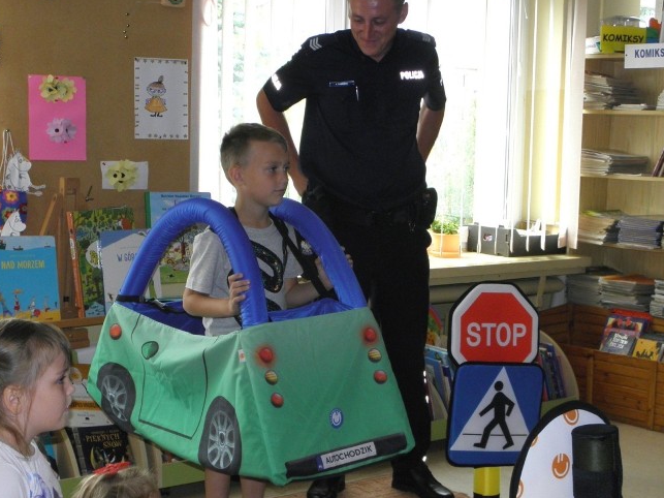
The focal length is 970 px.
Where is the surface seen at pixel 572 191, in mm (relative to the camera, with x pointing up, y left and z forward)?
(296, -1244, 5005)

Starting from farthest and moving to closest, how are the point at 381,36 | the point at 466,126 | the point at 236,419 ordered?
the point at 466,126 → the point at 381,36 → the point at 236,419

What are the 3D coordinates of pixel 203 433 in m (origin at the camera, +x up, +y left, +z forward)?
(-0.41, 0.29, 2.19)

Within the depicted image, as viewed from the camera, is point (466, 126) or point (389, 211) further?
point (466, 126)

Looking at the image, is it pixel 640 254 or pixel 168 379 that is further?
pixel 640 254

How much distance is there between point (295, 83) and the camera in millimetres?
3207

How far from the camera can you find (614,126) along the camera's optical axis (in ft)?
17.3

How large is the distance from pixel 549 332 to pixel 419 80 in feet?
7.24

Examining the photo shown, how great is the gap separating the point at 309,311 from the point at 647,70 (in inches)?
132

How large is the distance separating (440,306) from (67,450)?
2.11m

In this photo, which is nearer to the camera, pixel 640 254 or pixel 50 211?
pixel 50 211

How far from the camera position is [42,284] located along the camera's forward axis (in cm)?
331

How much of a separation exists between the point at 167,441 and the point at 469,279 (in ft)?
8.54

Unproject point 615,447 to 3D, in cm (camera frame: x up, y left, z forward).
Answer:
(-31, -44, 151)

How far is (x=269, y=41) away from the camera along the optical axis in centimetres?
403

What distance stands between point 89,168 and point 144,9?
64 cm

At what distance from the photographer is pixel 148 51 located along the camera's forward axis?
3.69 metres

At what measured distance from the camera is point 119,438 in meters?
3.37

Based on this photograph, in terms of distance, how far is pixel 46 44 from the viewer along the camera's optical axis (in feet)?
11.4

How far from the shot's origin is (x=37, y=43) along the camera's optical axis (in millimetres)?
3468

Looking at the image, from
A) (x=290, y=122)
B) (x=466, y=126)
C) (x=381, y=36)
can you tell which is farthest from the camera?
(x=466, y=126)

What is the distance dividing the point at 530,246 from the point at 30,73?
2699 mm

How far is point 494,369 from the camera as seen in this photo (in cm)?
202
